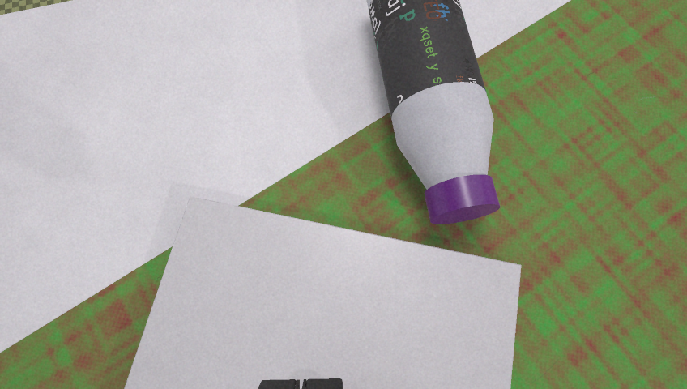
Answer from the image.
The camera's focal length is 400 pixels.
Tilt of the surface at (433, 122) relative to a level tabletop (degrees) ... 33
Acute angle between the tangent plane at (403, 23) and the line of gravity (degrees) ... 58
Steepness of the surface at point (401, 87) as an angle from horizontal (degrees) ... 54
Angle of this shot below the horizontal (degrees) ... 73
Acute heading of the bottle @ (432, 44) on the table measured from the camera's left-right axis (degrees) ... 81
